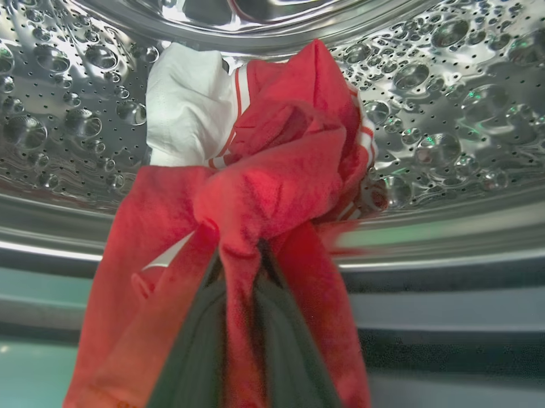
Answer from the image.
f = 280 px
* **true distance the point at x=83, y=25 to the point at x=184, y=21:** 95 mm
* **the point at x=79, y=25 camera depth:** 230 mm
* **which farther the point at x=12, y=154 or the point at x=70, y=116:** The point at x=70, y=116
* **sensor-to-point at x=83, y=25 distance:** 233 mm
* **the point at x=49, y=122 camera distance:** 194 mm
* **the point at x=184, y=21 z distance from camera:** 279 mm
